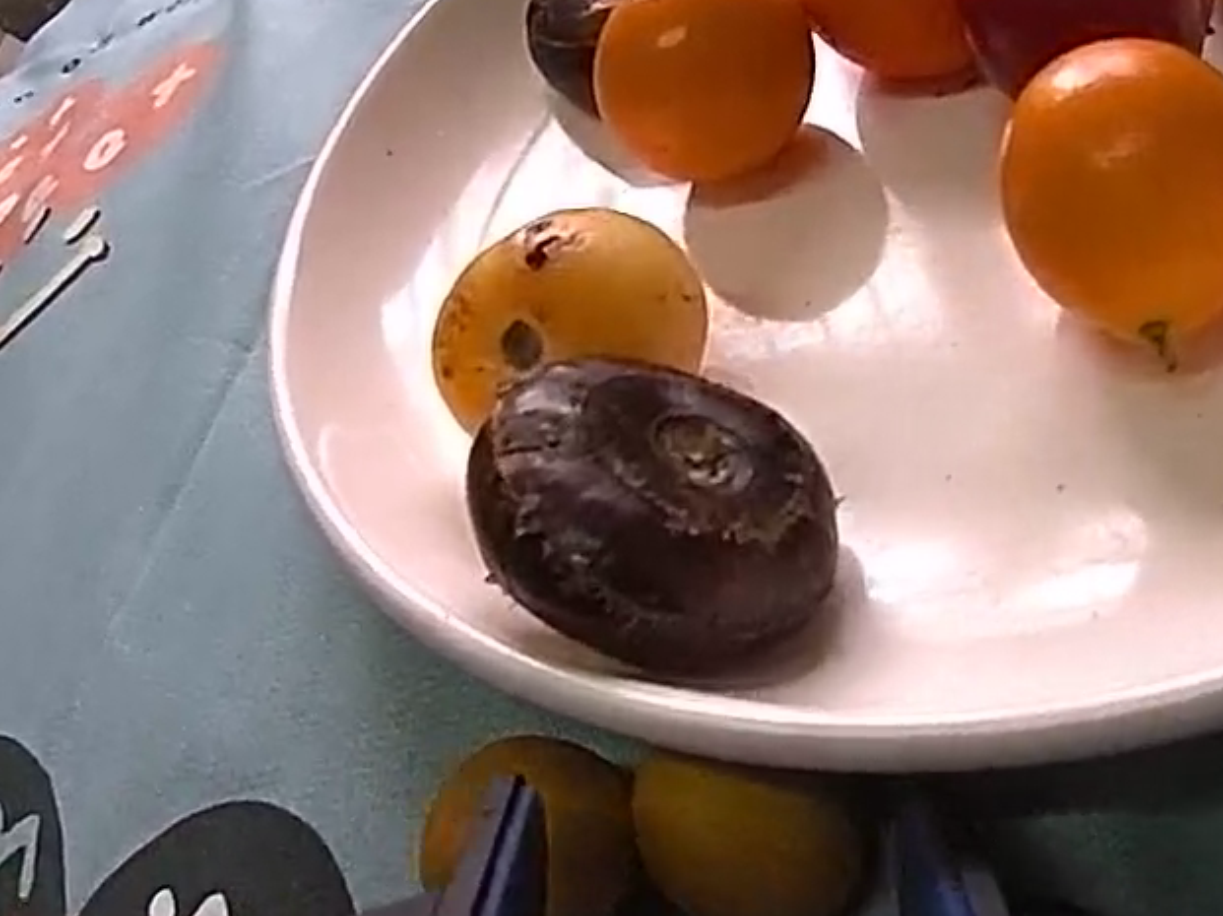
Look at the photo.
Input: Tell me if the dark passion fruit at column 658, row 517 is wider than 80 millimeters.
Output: No
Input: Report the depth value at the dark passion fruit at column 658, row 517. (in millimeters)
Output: Its depth is about 128 millimeters.
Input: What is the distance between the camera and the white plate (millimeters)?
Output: 139 millimeters from the camera.
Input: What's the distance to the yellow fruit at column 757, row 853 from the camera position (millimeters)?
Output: Maybe 126 millimeters.
